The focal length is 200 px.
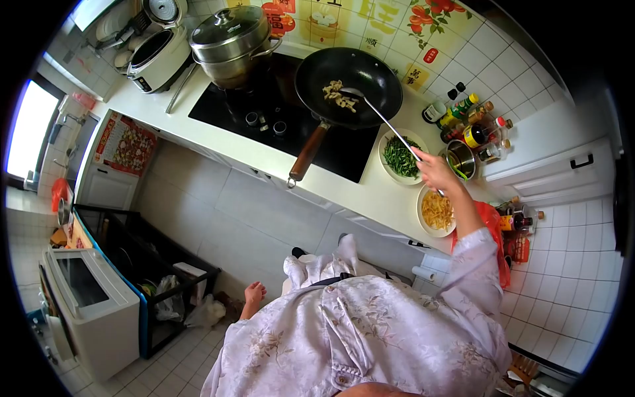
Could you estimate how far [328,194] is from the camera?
2.151 feet

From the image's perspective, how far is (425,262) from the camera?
4.149 ft

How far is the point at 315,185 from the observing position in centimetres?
65.5

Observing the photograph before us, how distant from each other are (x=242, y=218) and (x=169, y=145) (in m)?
0.843

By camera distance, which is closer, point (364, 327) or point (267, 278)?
point (364, 327)

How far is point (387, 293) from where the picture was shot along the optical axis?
271 mm

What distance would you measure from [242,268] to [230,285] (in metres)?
0.167

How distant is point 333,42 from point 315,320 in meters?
0.837

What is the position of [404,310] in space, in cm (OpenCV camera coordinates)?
(11.5, 14.1, 22.9)

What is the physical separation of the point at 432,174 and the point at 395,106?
333 mm

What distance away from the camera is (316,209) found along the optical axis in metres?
1.297

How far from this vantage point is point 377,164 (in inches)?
24.79

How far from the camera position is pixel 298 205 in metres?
1.293

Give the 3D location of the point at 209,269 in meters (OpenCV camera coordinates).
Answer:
(-0.780, 0.459, 1.261)

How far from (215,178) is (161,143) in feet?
1.960

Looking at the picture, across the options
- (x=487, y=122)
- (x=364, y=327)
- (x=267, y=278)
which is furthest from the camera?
(x=267, y=278)

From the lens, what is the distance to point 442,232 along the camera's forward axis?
0.628 meters

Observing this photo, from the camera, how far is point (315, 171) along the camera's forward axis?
0.639 m

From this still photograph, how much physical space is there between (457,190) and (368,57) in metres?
0.527

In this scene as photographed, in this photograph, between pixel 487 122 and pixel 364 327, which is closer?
pixel 364 327

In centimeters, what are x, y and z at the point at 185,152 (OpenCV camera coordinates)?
(-97.7, -39.5, 123.6)

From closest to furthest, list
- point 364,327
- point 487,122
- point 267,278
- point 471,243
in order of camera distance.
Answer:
1. point 364,327
2. point 471,243
3. point 487,122
4. point 267,278
